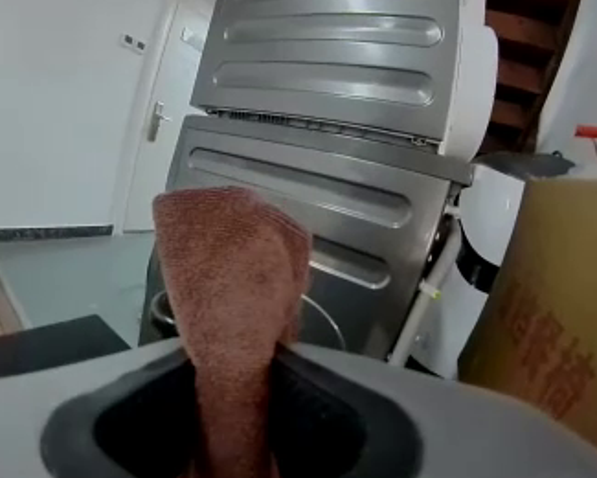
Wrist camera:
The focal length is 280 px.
Prompt: What's the depth of the surface at (x=61, y=103) in this frame (millimeters)?
Response: 1189 millimetres

Prompt: Is the surface at (x=175, y=221) farther from the camera than the surface at (x=76, y=241)? Reply YES or NO.
Response: NO

Prompt: What is the range offset of the surface at (x=131, y=250) behind the surface at (x=439, y=330) (millimeters)?
Response: 818 millimetres

Prompt: Find the depth of the surface at (x=109, y=129). Give it in millimeters.
Response: 1568 millimetres

Prompt: Please tell me the depth of the surface at (x=269, y=57) as seen from the camera. Give it in millimeters.
Response: 432 millimetres

